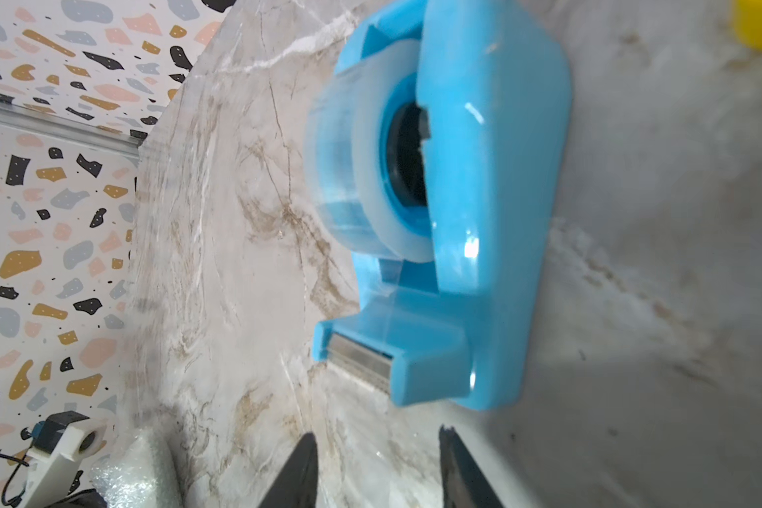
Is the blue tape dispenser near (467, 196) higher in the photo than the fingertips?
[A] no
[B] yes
[B] yes
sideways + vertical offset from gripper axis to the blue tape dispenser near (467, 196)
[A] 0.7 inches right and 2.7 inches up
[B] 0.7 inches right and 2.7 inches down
[A] 0.7 inches right and 2.7 inches up
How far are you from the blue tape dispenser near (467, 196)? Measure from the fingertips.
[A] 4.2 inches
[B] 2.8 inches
[B] 2.8 inches
